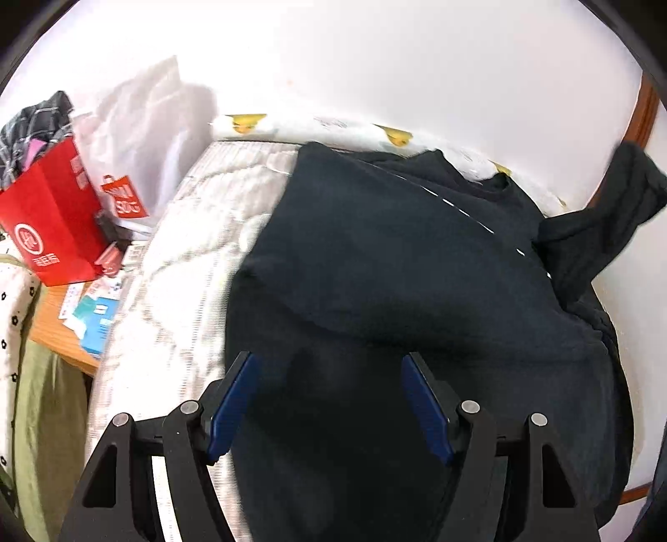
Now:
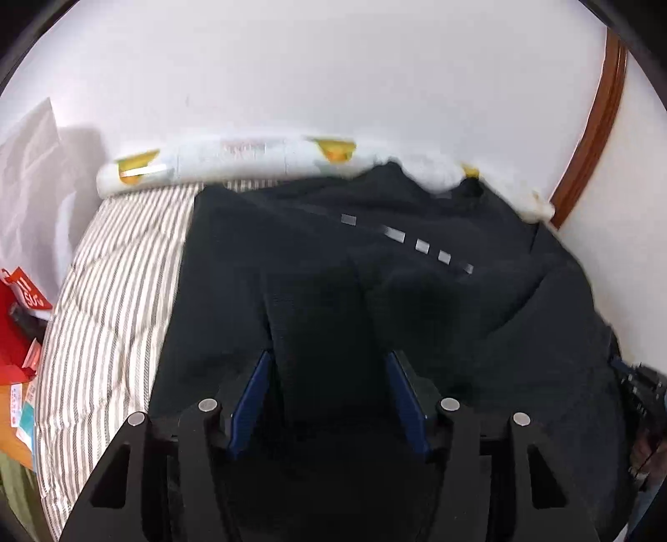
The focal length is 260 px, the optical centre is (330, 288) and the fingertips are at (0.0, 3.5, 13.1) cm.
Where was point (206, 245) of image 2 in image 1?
[306, 179]
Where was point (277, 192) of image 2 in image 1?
[358, 157]
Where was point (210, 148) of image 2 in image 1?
[305, 119]
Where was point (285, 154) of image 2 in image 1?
[360, 133]
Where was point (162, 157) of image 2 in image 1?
[268, 119]
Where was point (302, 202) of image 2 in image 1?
[378, 166]
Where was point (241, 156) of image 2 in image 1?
[329, 129]
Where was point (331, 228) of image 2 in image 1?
[404, 185]
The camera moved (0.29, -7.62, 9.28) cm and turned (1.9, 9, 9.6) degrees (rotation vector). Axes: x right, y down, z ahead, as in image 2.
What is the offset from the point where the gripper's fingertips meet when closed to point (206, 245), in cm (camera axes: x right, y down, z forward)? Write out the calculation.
Same point in image 1: (306, 179)
Lens distortion: too large to triangulate
Estimated depth ≈ 15.6 cm
Right of the camera ≈ -8.2 cm
Down from the camera ≈ -2.9 cm
From the fingertips = (right, down, depth) - fingertips = (-8.2, -2.9, 15.6) - (0.0, 3.5, 13.1) = (-8.2, -6.4, 2.5) cm
Between the fingers? no
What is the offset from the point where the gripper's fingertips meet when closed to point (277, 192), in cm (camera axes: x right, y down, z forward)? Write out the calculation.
Same point in image 1: (358, 157)
Lens distortion: too large to triangulate
Estimated depth ≈ 24.2 cm
Right of the camera ≈ -5.2 cm
Down from the camera ≈ -9.6 cm
From the fingertips = (right, down, depth) - fingertips = (-5.2, -9.6, 24.2) - (0.0, 3.5, 13.1) = (-5.2, -13.1, 11.1) cm
Between the fingers? no
